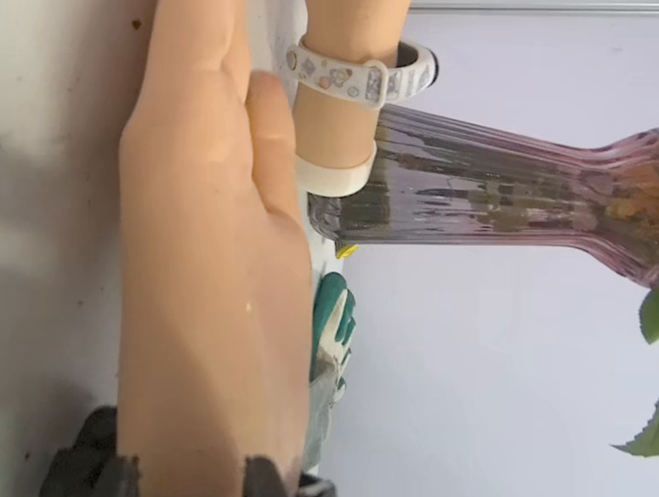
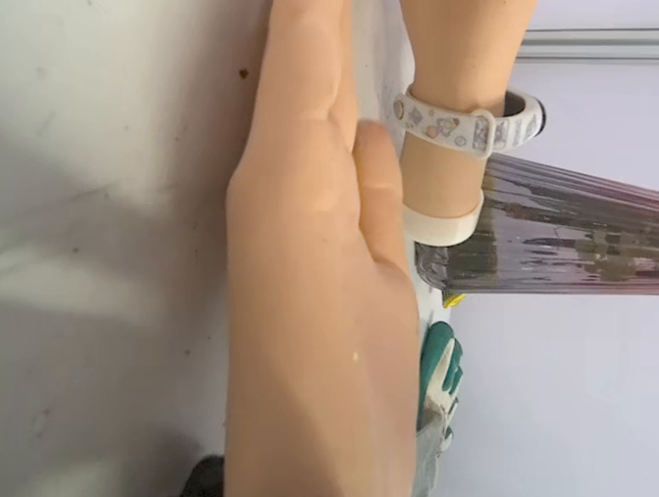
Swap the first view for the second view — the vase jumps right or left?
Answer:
right
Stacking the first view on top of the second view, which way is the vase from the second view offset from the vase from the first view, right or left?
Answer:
right
